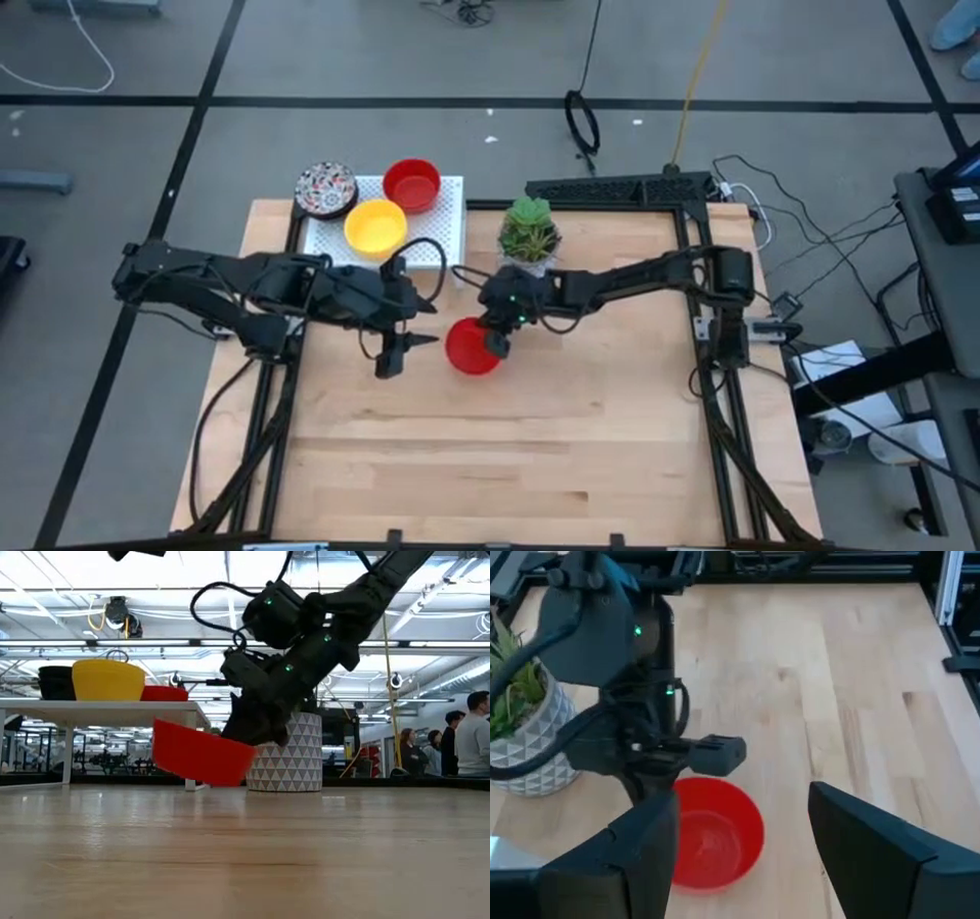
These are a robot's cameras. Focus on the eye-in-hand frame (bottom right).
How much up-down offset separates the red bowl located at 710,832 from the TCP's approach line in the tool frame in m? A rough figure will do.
0.17 down
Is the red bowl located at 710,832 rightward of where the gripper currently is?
No.
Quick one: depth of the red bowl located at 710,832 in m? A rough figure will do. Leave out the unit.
0.37
